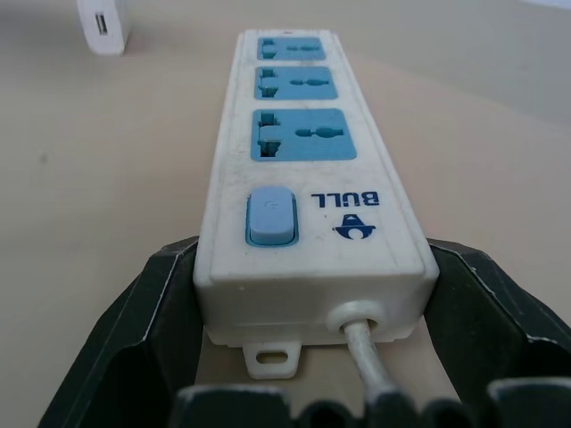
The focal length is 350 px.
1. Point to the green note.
I can't tell, because I don't see any green note.
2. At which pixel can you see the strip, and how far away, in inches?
<308, 192>, 3.7 inches
